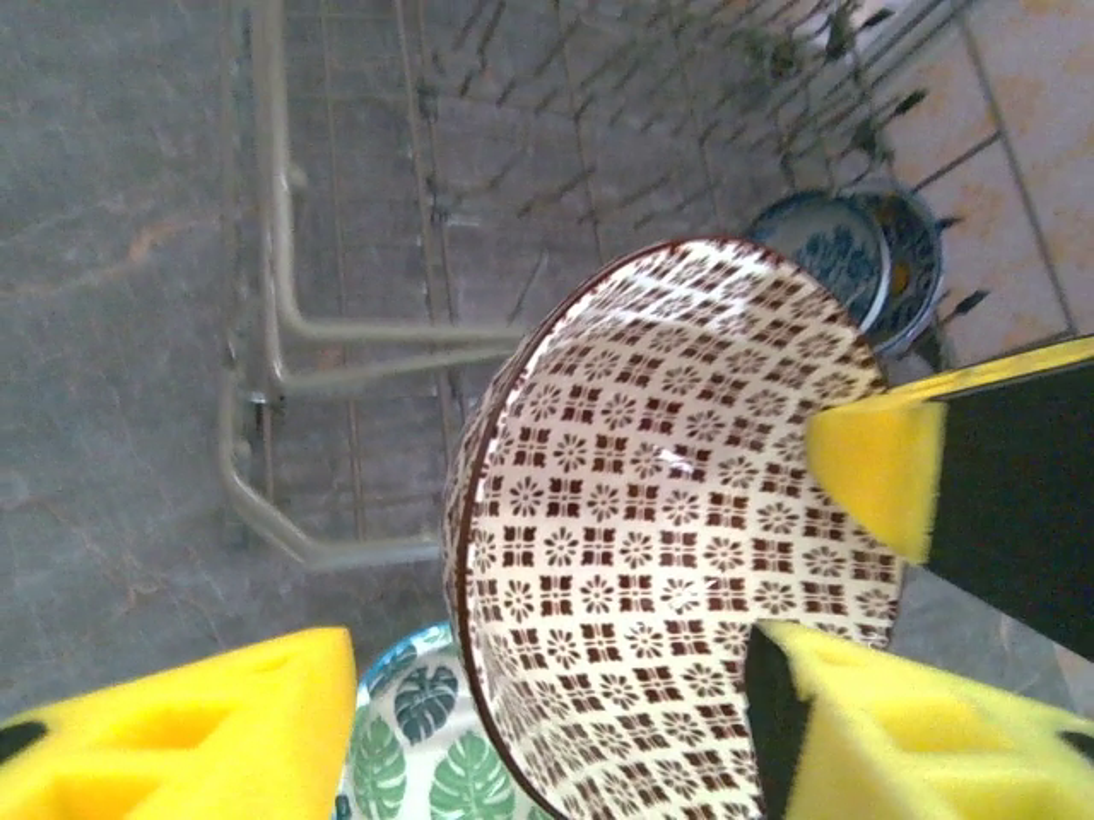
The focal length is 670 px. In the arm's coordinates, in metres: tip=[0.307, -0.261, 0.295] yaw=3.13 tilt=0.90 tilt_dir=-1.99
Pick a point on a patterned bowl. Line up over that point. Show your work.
Patterned bowl: pixel (636, 513)
Spot straight below the gripper: (496, 660)
Gap right in the picture ≈ 0.053 m
Gap up in the picture ≈ 0.036 m
Picture right, in the arm's axes = (cos(yaw), sin(yaw)) = (cos(3.13), sin(3.13)) = (-1.000, 0.012)
Picture up, in the arm's axes = (-sin(yaw), cos(yaw)) = (-0.012, -1.000)
Move = gap right · picture right + gap up · picture up = 0.053 · (-1.000, 0.012) + 0.036 · (-0.012, -1.000) = (-0.053, -0.035) m
Target = tip + move = (0.307, -0.261) + (-0.053, -0.035) = (0.254, -0.296) m
Length of the move = √((-0.053)² + (-0.035)²) = 0.064 m
Lined up already (within 0.02 m)? 0.064 ≥ 0.02, so no
